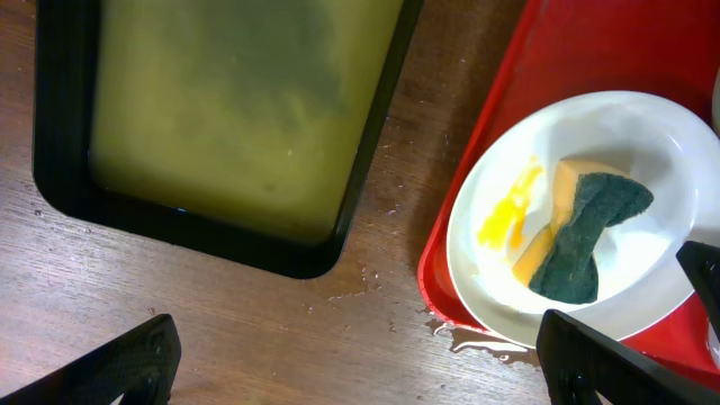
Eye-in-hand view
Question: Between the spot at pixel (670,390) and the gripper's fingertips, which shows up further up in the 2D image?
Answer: the gripper's fingertips

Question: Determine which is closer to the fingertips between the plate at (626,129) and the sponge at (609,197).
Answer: the sponge

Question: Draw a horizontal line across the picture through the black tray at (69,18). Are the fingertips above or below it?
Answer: below

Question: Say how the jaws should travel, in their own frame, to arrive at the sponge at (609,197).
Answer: 15.2 cm right, then 2.2 cm down, then 13.0 cm forward

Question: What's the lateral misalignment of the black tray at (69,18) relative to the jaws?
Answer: 16.0 cm left

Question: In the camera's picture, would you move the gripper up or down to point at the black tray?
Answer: up

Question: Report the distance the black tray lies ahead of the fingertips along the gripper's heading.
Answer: 15.1 cm

